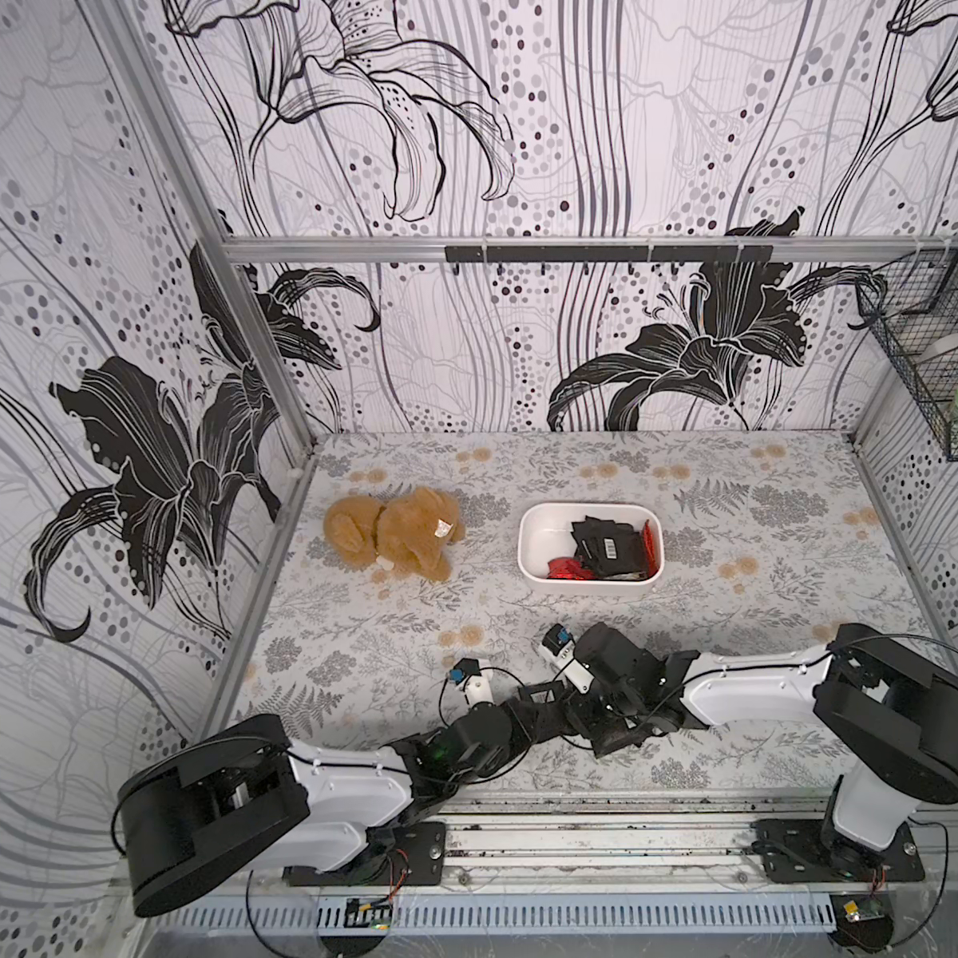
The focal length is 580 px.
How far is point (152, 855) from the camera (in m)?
0.43
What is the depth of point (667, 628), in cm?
95.9
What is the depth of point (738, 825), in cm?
78.4
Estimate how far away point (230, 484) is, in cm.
100.0
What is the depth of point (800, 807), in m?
0.81
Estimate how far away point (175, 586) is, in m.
0.86
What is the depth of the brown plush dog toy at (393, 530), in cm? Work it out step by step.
Edges: (385, 567), (401, 493)
Actual span ≈ 13.3 cm
Apparent span = √((401 − 385)² + (567 − 493)²) = 76 px
Depth = focal length × actual span / apparent span = 580 × 13.3 / 76 = 101.5 cm
